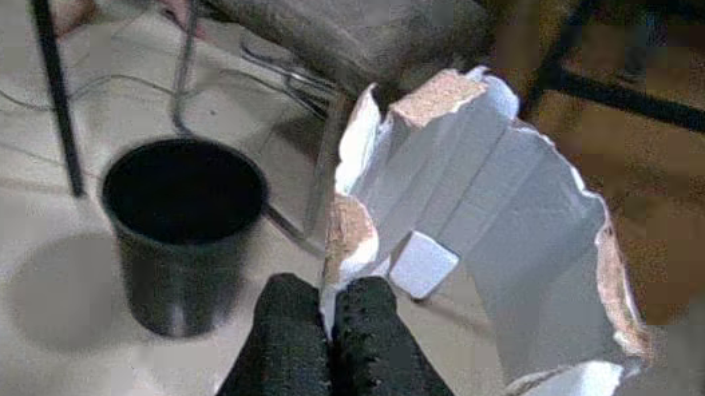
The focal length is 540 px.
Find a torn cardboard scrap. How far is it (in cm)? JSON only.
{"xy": [447, 181], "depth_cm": 14.8}
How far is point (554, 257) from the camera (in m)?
0.132
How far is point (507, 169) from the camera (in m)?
0.141
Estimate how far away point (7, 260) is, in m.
0.936
